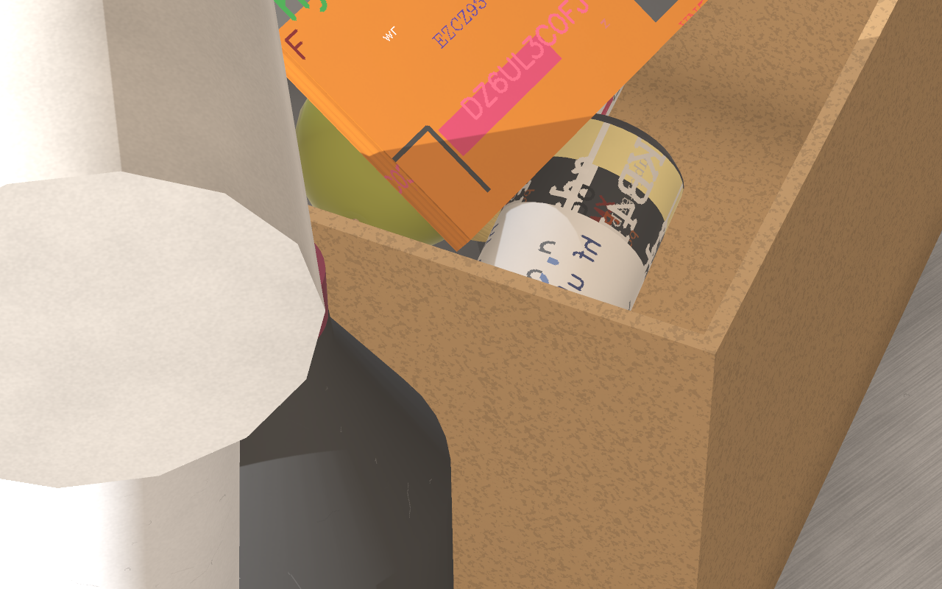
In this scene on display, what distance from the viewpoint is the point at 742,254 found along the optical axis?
114.3cm

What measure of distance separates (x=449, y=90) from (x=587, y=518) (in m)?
0.143

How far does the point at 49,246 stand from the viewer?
0.491 m

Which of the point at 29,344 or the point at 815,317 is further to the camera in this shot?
the point at 815,317

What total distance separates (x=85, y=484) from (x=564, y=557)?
1.326 ft

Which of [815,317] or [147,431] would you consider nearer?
[147,431]

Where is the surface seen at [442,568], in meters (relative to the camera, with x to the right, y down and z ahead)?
(-0.007, 0.071, 0.794)

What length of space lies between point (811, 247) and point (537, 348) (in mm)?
103

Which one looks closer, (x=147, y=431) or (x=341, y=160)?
(x=147, y=431)

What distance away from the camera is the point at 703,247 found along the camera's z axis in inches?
45.12

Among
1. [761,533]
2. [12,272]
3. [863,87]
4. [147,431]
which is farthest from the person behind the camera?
[761,533]

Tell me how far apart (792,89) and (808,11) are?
0.043 metres

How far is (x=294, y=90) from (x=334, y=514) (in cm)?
46.8

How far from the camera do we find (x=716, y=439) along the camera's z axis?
867 millimetres

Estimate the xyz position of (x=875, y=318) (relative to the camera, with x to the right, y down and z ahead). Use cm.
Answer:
(14.2, 0.8, 106.9)

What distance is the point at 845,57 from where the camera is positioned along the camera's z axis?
114.8cm

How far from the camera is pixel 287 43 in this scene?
93.5cm

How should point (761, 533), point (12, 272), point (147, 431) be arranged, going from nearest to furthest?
point (12, 272)
point (147, 431)
point (761, 533)

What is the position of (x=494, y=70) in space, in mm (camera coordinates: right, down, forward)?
(7, -71, 957)

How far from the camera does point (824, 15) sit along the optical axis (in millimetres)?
1137

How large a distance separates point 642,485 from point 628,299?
12.4 centimetres

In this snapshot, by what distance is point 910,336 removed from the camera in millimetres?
1120

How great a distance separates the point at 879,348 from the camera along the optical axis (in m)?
1.099
